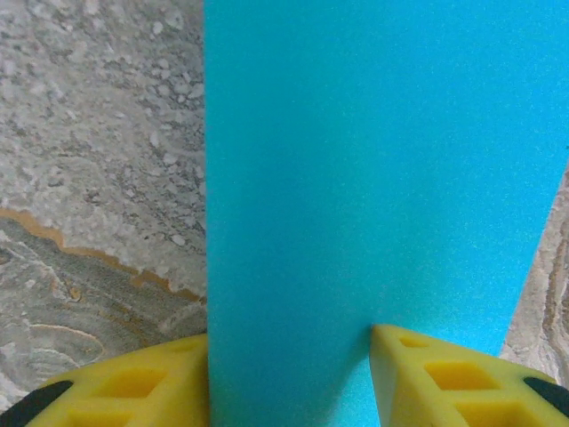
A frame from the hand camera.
Nearer to camera: the spot at pixel (404,29), or the spot at pixel (431,305)? That's the spot at pixel (404,29).
What distance is the paper @ (373,178) from the camera at? Give it in metres. About 0.073 meters.
the depth at the spot at pixel (291,271)? Give it in metres. It's about 0.075 meters away.
What distance separates the spot at pixel (375,382) from the camera? Give it in metres. That's 0.089 meters.
Work out how far the spot at pixel (391,161) is from the camera's viewpoint. Give it in metres. 0.073 meters.
Work out how far the spot at pixel (31,278) is from the camera's viewpoint. Give it in metres. Estimated at 0.075 meters.
how far away is the paper @ (373,178) from the spot at pixel (375,382)
Give it in metres. 0.053 meters
